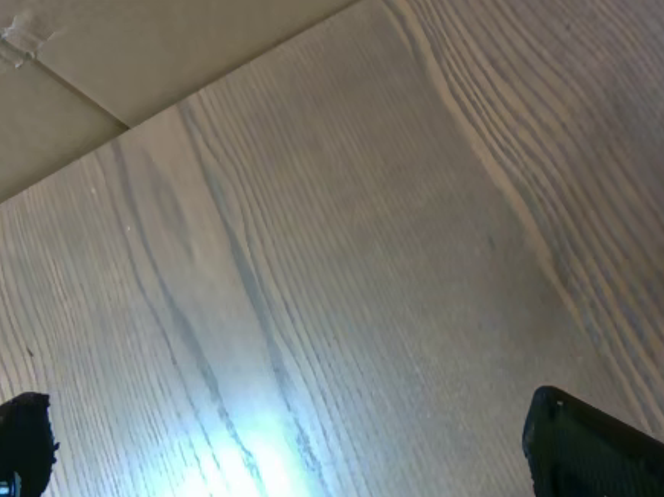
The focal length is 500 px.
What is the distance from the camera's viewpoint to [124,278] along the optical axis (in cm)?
38.5

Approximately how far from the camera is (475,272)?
348mm

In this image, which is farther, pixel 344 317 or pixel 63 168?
pixel 63 168

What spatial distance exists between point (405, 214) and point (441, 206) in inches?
1.01

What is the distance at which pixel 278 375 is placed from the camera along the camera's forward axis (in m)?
0.351

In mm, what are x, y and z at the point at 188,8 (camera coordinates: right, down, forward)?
(-101, -169, 336)

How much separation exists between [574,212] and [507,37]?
14.0 centimetres

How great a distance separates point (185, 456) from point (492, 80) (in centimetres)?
35.4

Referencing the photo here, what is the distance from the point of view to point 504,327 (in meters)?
0.337

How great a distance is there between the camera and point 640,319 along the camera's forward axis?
1.073ft

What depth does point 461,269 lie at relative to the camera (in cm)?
34.9

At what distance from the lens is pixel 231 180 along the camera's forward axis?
38.9 cm

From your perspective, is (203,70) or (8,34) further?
(203,70)

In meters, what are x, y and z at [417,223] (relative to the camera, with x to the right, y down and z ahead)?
(0.059, -0.018, 0.360)

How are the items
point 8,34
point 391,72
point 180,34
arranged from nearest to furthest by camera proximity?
point 8,34 < point 180,34 < point 391,72

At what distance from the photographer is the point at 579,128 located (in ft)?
1.173

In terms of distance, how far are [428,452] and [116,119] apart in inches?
13.68

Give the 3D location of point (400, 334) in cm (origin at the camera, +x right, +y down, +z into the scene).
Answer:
(4.5, 5.9, 34.5)

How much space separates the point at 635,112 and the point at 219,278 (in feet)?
1.026

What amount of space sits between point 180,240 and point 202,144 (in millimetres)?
82

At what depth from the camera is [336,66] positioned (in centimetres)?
39.6

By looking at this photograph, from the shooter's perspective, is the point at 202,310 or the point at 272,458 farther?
the point at 202,310

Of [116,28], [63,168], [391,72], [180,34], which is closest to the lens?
[116,28]
